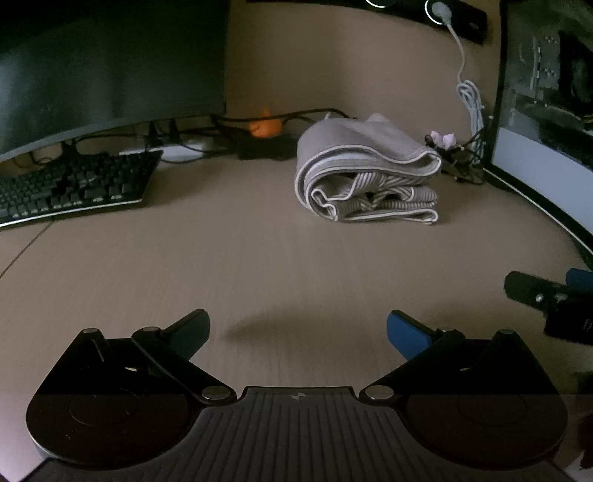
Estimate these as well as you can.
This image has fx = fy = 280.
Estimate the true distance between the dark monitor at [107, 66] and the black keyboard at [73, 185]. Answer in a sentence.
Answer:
The dark monitor at [107, 66] and the black keyboard at [73, 185] are 19.2 cm apart.
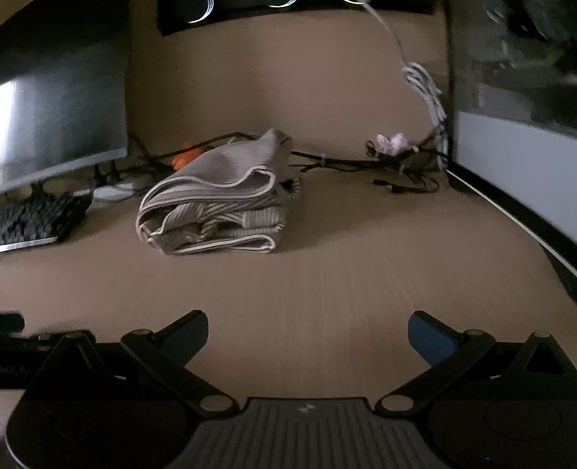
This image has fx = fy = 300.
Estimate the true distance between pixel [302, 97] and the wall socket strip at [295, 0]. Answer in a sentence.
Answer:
Pixel [302, 97] and the wall socket strip at [295, 0] are 17.6 cm apart.
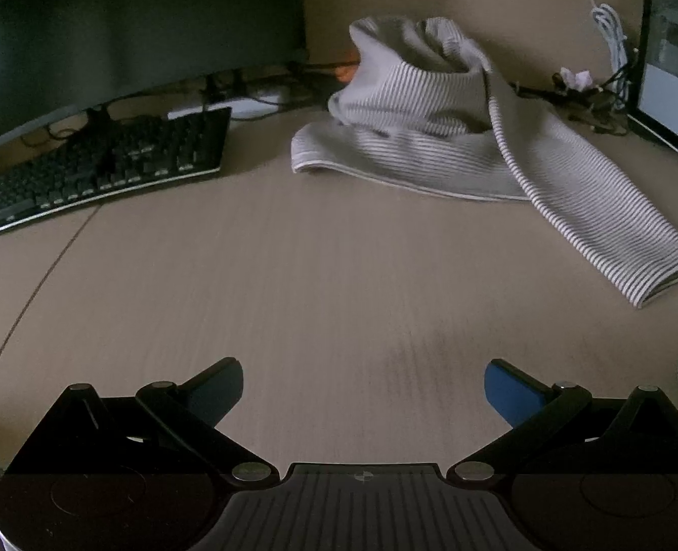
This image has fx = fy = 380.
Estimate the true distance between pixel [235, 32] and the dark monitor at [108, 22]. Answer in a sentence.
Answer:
Pixel [235, 32] and the dark monitor at [108, 22] are 17.9 cm apart.
